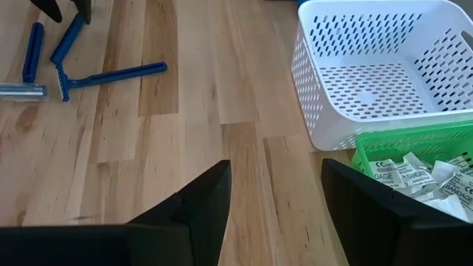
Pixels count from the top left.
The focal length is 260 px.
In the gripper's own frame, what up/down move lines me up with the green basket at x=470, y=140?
Down: 52mm.
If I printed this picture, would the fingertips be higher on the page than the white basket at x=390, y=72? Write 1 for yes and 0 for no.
0.
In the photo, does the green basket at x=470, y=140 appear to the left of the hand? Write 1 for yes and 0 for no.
0
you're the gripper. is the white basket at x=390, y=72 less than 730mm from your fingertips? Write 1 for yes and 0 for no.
1
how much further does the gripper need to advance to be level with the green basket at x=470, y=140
145mm.
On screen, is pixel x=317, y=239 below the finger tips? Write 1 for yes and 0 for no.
1.
